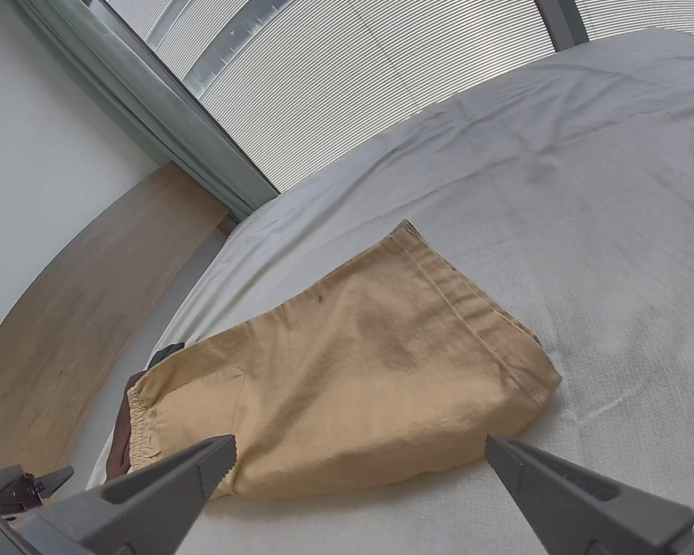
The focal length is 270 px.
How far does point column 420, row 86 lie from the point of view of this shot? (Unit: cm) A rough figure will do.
about 87 cm

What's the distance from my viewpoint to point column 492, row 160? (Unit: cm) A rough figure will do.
about 33 cm

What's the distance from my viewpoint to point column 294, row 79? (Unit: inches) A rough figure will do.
about 37 in

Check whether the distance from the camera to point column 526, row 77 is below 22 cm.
no

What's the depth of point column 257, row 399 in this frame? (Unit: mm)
about 257 mm

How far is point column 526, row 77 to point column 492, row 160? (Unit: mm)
about 481 mm

